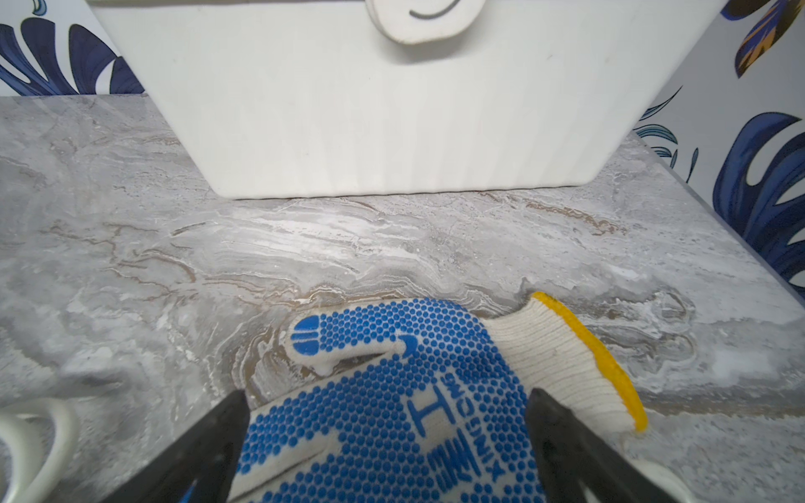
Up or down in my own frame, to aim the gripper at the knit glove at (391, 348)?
down
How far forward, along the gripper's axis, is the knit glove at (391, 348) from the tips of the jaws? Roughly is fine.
about 5 centimeters
